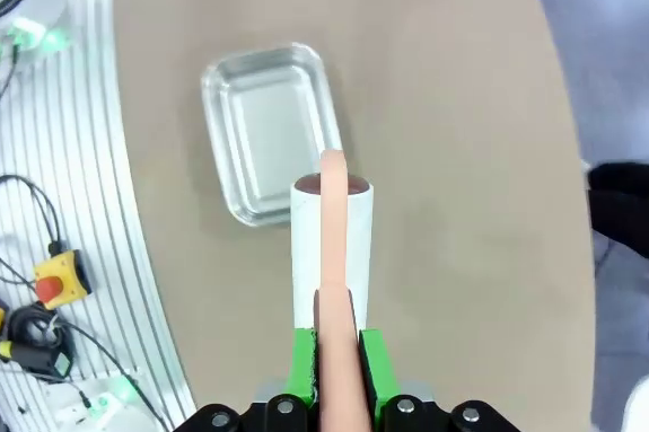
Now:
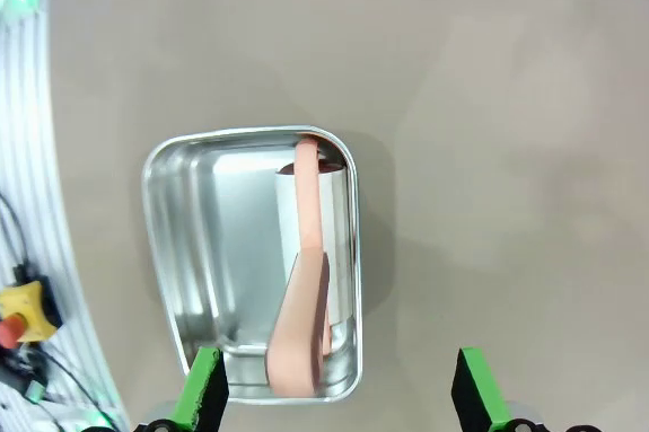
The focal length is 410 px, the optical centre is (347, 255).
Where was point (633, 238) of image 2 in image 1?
[505, 106]
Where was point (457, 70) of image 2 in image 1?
[368, 27]
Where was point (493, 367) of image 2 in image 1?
[436, 205]
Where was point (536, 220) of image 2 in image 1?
[434, 101]
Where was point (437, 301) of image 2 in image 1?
[385, 159]
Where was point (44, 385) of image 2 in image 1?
[70, 360]
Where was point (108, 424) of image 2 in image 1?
[132, 390]
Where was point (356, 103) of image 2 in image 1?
[315, 51]
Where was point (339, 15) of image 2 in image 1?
[300, 8]
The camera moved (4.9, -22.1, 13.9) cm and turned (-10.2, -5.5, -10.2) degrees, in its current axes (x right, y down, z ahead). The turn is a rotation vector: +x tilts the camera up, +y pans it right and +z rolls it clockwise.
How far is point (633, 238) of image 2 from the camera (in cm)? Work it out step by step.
In image 1: (505, 106)
Lens distortion: too large to triangulate
Estimated depth ≈ 28.9 cm
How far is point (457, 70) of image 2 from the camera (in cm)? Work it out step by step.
In image 1: (368, 27)
Lens distortion: too large to triangulate
Estimated depth ≈ 25.2 cm
